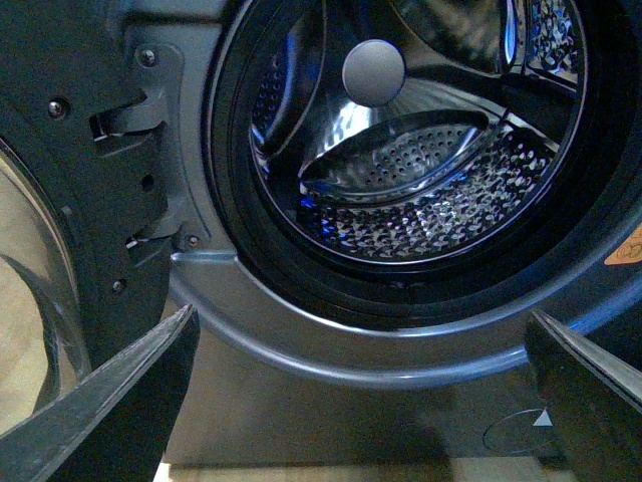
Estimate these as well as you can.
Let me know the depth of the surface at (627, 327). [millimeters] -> The estimated depth of the surface at (627, 327) from the camera is 432 millimeters.
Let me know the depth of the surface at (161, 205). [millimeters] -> The estimated depth of the surface at (161, 205) from the camera is 305 millimeters.
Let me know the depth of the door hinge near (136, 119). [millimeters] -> The estimated depth of the door hinge near (136, 119) from the camera is 267 millimeters.
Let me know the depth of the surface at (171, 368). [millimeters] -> The estimated depth of the surface at (171, 368) from the camera is 84 millimeters.
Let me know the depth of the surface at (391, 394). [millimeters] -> The estimated depth of the surface at (391, 394) from the camera is 489 millimeters.
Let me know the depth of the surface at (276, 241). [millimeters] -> The estimated depth of the surface at (276, 241) from the camera is 382 millimeters.
